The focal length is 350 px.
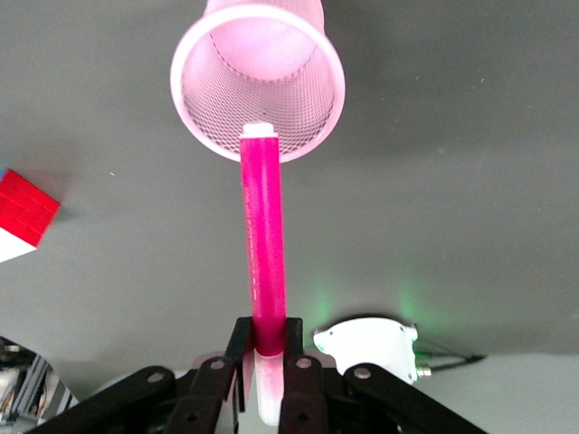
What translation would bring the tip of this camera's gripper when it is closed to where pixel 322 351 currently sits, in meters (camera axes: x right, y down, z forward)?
(0.064, 0.172, 0.463)

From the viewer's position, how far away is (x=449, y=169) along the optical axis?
34.9 centimetres

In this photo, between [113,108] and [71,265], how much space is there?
0.280 meters

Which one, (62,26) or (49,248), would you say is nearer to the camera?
(62,26)

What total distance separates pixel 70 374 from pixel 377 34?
3.170 ft

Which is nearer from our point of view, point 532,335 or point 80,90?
point 80,90

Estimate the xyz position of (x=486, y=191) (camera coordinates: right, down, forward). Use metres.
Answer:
(0.208, -0.032, 0.373)

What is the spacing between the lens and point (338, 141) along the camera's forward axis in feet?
1.058

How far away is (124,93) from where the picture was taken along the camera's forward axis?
282 mm

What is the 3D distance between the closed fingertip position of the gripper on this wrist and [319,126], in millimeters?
125

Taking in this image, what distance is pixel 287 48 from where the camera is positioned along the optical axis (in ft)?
0.826

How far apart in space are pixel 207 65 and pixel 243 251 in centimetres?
26.8

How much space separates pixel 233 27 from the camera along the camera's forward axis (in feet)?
0.785

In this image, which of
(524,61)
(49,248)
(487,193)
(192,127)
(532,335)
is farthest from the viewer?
(532,335)

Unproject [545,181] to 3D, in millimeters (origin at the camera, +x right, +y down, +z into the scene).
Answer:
(265, -41, 363)

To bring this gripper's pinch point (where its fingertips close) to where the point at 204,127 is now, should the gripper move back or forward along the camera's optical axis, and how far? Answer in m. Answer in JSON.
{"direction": "forward", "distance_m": 0.037}

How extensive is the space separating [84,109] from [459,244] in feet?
1.427

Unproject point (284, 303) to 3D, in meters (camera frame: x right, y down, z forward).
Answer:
(-0.003, 0.036, 0.154)

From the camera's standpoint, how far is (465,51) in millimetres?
261

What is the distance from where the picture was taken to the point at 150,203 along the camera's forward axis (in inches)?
15.02

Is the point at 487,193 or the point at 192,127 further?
the point at 487,193

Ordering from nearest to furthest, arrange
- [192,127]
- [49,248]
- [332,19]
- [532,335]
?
1. [192,127]
2. [332,19]
3. [49,248]
4. [532,335]

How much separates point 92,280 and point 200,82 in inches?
16.24

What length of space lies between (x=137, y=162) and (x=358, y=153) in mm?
213

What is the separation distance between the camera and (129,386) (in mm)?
105

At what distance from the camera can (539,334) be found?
2.196 ft

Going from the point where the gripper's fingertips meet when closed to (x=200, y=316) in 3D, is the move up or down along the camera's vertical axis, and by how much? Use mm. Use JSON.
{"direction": "down", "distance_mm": 101}
